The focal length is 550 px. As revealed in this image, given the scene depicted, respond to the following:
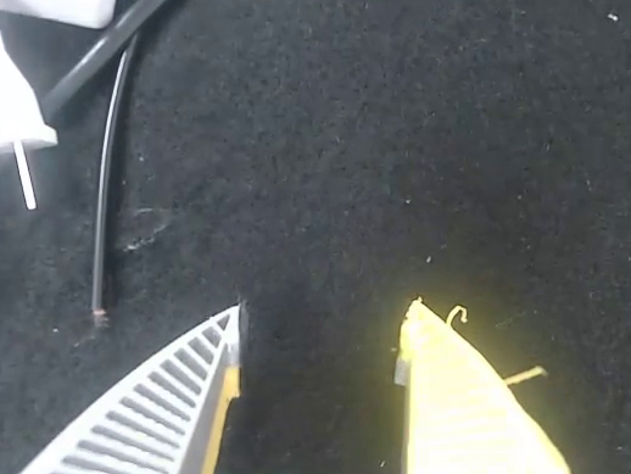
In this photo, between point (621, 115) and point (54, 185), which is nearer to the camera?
point (54, 185)

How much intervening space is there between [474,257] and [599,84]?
76 mm

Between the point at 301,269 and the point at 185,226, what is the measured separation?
0.033 meters

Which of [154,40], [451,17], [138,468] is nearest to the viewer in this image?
[138,468]

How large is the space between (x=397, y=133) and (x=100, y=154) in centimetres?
8.4

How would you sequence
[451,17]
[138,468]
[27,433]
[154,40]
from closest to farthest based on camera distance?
[138,468], [27,433], [154,40], [451,17]

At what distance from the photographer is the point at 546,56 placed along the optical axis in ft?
0.599

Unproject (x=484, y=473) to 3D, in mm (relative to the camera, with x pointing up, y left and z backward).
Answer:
(-34, -24, -80)

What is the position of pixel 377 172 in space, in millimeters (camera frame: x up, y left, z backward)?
(19, -18, -162)

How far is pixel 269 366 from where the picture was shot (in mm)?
146

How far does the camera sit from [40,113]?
13.7 cm

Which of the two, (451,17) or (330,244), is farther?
(451,17)

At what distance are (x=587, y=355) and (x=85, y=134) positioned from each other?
157 millimetres

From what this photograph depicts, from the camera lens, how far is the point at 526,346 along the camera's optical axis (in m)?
0.165

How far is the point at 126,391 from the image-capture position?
95 mm

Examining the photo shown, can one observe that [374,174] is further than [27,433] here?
Yes

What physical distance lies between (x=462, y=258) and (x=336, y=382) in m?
0.052

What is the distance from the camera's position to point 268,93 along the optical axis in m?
0.157

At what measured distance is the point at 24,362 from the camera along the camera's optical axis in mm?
132

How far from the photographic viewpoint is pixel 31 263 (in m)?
0.136

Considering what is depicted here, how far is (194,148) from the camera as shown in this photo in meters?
0.150

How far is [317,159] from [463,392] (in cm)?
8.2

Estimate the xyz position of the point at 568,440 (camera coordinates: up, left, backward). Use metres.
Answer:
(-0.060, -0.074, -0.164)
